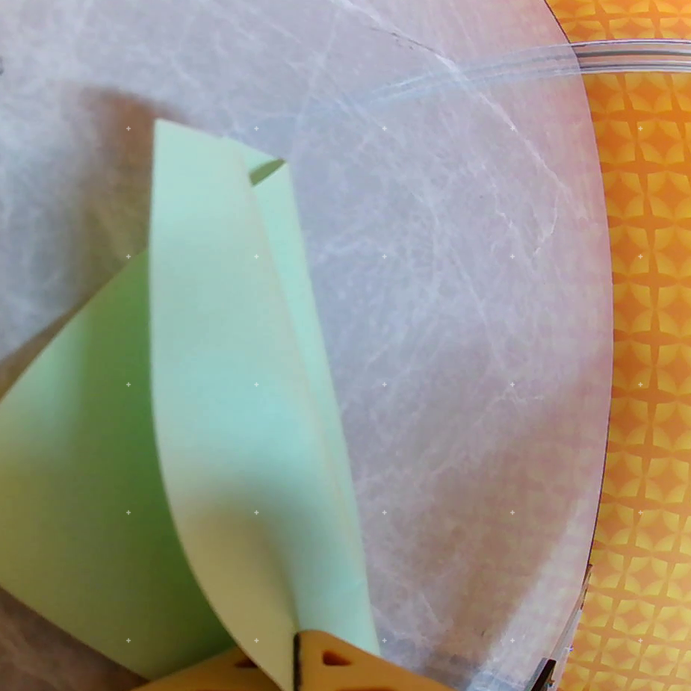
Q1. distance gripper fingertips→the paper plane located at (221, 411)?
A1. 4.8cm.

